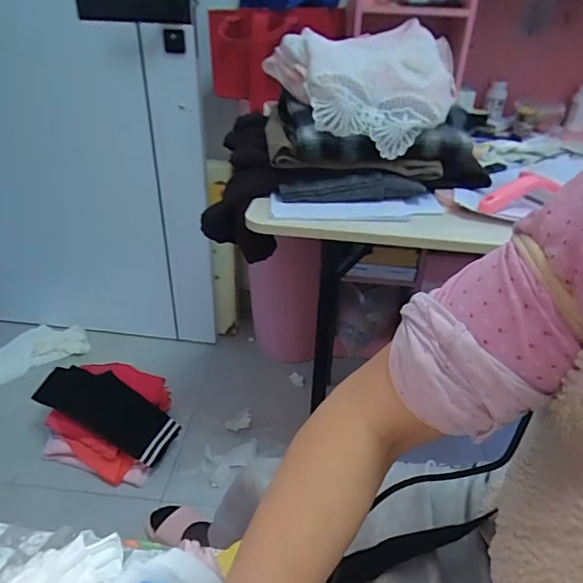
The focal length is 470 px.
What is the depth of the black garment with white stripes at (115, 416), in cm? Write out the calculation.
Opposite edges: (50, 373), (171, 443)
True span ≈ 35.3 cm
Span in the image = √((171 - 50)² + (443 - 373)²) = 140 px
Depth = focal length · true span / span in the image = 470 · 35.3 / 140 = 118.5 cm
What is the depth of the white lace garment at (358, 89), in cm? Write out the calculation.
Opposite edges: (261, 67), (452, 67)
True span ≈ 29.0 cm
Span in the image = 452 - 261 = 191 px
Depth = focal length · true span / span in the image = 470 · 29.0 / 191 = 71.4 cm
